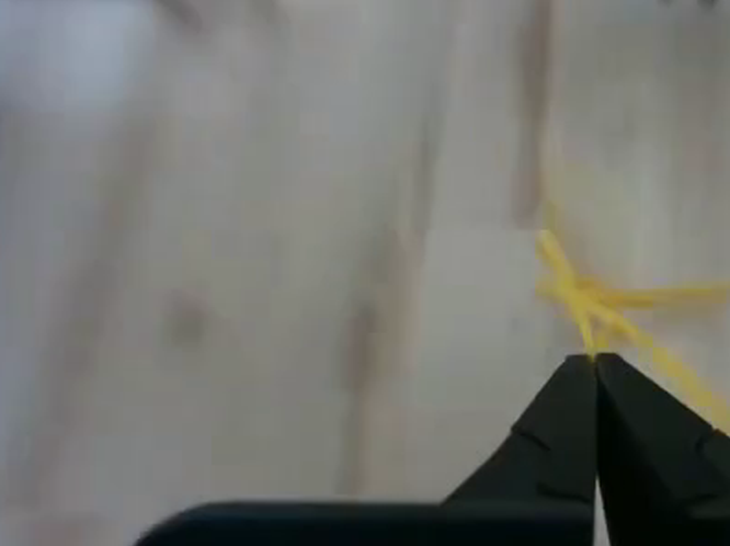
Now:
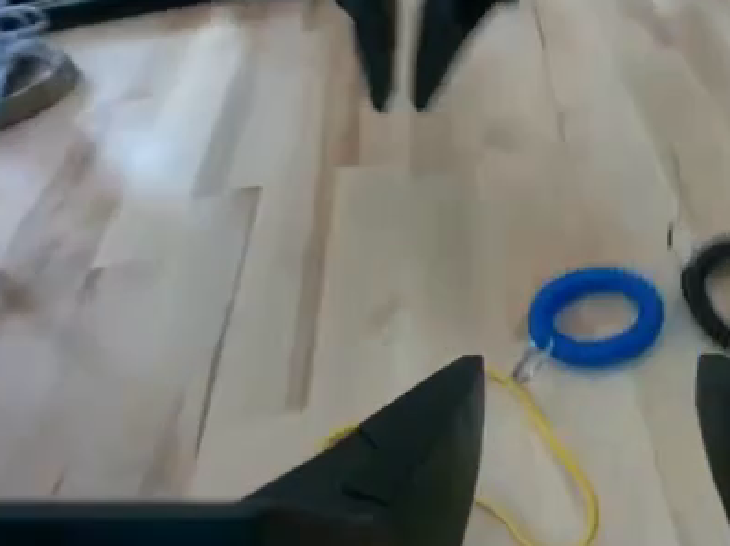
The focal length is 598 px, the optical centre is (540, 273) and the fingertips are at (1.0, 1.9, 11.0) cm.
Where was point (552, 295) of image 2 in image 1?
out of view
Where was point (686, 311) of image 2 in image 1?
out of view
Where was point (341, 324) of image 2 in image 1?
[568, 140]
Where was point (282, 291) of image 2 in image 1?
[497, 74]
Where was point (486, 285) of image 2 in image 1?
out of view
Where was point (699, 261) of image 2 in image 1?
out of view
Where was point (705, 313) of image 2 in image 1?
out of view
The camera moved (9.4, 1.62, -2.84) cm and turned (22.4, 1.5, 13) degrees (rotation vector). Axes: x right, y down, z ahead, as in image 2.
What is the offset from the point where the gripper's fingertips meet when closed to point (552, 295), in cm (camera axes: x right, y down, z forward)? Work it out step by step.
In image 1: out of view, so can't triangulate
Depth by eye ≈ 25.7 cm
Right of the camera = (x - centre x) · depth / focal length = (552 - 540) · 25.7 / 598 = 0.5 cm
Down from the camera = (y - centre y) · depth / focal length = (295 - 273) · 25.7 / 598 = 0.9 cm
Offset = (right, down, depth) - fingertips = (0.5, 0.9, 25.7) - (1.0, 1.9, 11.0) = (-0.5, -1.0, 14.7) cm
Between the fingers? no
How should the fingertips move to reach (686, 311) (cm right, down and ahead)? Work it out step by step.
In image 1: out of view, so can't triangulate
Depth by eye ≈ 25.1 cm
Right of the camera = (x - centre x) · depth / focal length = (686 - 540) · 25.1 / 598 = 6.1 cm
Down from the camera = (y - centre y) · depth / focal length = (311 - 273) · 25.1 / 598 = 1.6 cm
Offset = (right, down, depth) - fingertips = (6.1, 1.6, 25.1) - (1.0, 1.9, 11.0) = (5.1, -0.3, 14.1) cm
Between the fingers? no
